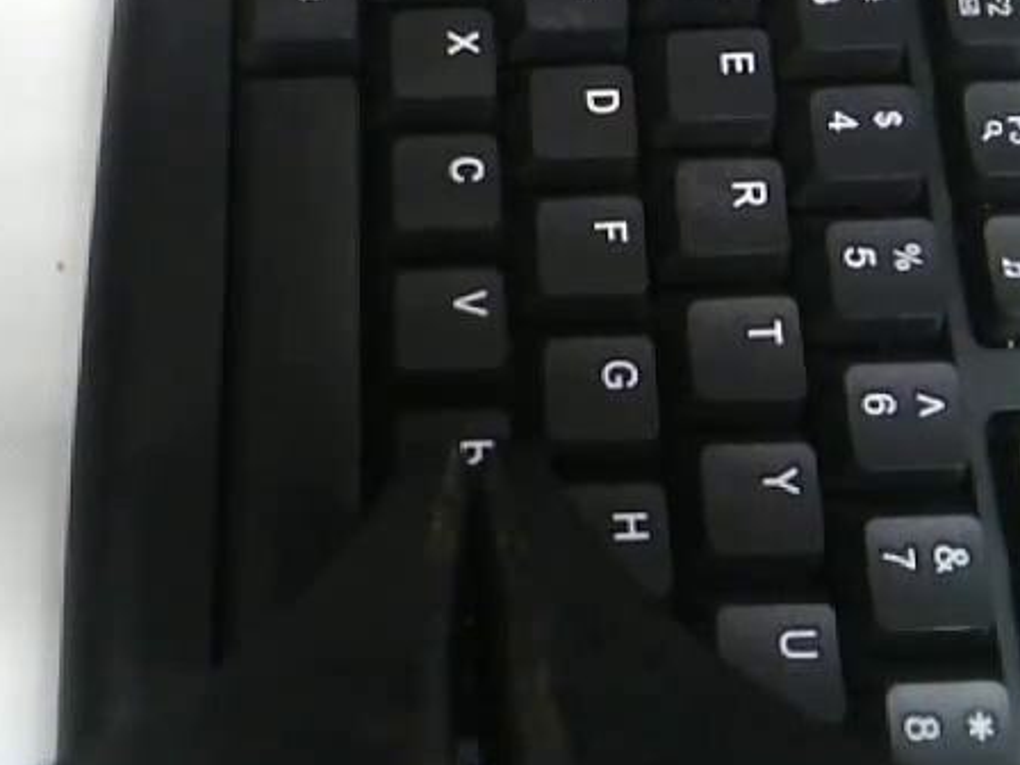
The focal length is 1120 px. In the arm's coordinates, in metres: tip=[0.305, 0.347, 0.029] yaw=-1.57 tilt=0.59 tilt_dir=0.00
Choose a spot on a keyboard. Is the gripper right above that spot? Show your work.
Keyboard: pixel (654, 124)
Spot straight below the gripper: (467, 573)
Error right in the picture: about 0.025 m
Error up in the picture: about 0.059 m
Picture right, in the arm's axes = (cos(yaw), sin(yaw)) = (cos(-1.57), sin(-1.57)) = (0.001, -1.000)
Picture up, in the arm's axes = (-sin(yaw), cos(yaw)) = (1.000, 0.001)
Move = error right * picture right + error up * picture up = 0.025 * (0.001, -1.000) + 0.059 * (1.000, 0.001) = (0.059, -0.025) m
New position = tip + move = (0.305, 0.347) + (0.059, -0.025) = (0.364, 0.322) m
Distance to move = sqrt(0.059^2 + (-0.025)^2) = 0.064 m
Lined up (within 0.02 m)? 0.064 >= 0.02, so no
